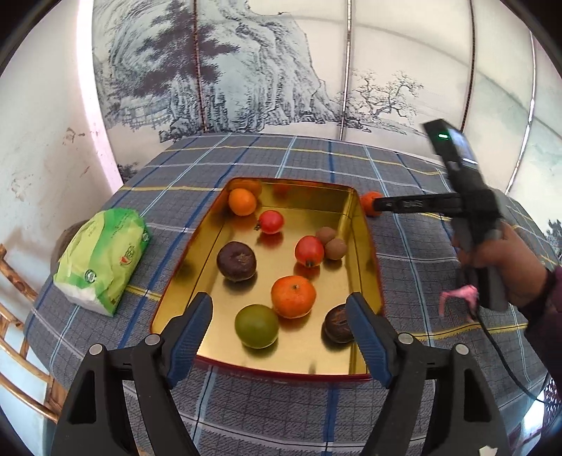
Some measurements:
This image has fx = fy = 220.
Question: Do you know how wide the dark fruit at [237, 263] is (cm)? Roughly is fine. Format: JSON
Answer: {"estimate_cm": 4}

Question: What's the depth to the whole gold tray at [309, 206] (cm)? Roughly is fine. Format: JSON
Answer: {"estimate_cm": 31}

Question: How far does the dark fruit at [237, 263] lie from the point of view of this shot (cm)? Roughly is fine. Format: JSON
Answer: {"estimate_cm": 21}

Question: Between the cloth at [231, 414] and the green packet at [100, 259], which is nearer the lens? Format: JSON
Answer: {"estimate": "cloth"}

